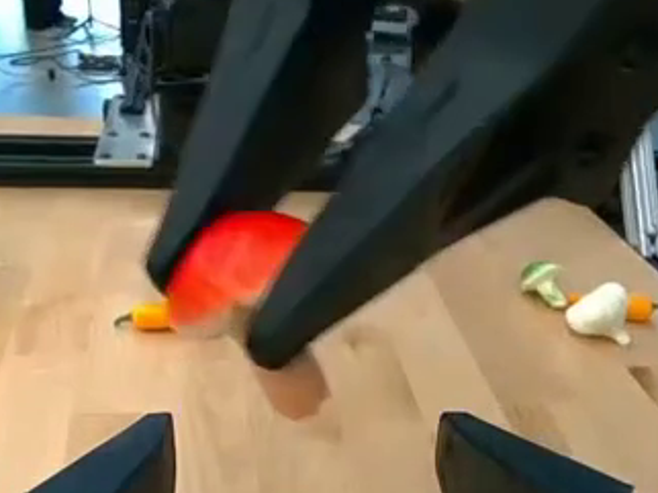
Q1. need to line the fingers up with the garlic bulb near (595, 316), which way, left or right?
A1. right

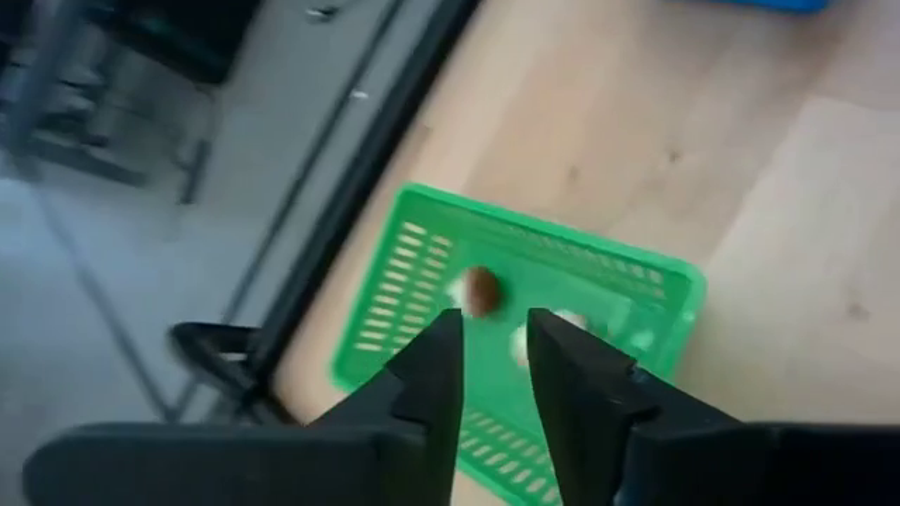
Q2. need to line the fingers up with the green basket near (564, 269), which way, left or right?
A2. right

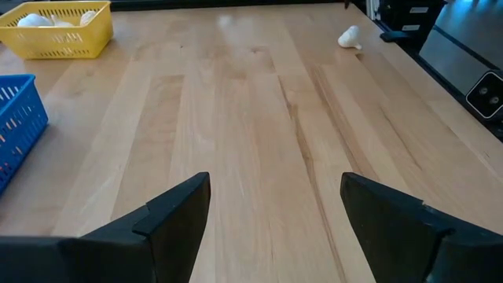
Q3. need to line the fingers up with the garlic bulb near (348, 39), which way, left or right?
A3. right

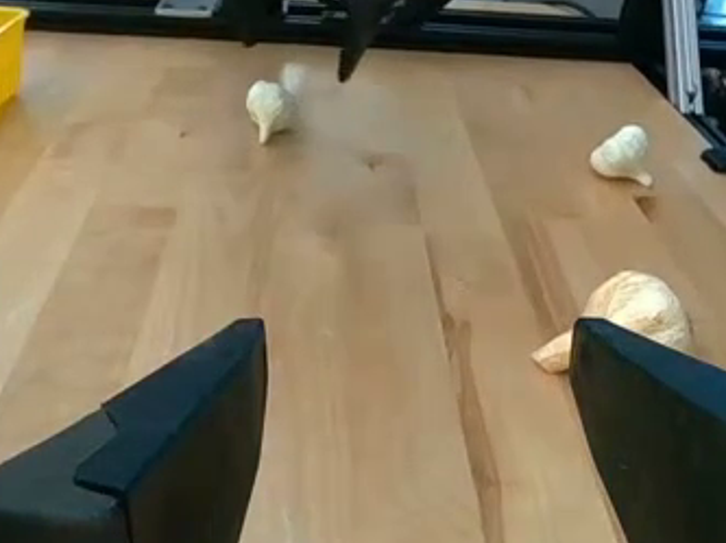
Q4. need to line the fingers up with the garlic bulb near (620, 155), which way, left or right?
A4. right

